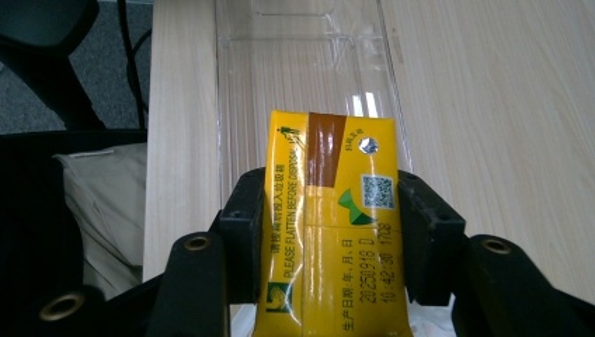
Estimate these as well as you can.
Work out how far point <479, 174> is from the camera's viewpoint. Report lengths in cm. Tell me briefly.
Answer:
Along the camera's viewing axis, point <479, 174> is 33.8 cm out.
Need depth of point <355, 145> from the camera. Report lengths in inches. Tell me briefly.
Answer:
Point <355, 145> is at a depth of 3.1 in.
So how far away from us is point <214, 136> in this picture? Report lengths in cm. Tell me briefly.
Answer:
In this image, the depth of point <214, 136> is roughly 31.4 cm.
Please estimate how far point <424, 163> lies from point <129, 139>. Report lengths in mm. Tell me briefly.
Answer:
The distance of point <424, 163> from point <129, 139> is about 438 mm.
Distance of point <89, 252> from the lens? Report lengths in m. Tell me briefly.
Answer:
Seen from the camera, point <89, 252> lies at a depth of 0.348 m.
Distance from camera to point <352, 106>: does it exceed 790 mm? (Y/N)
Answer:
N.
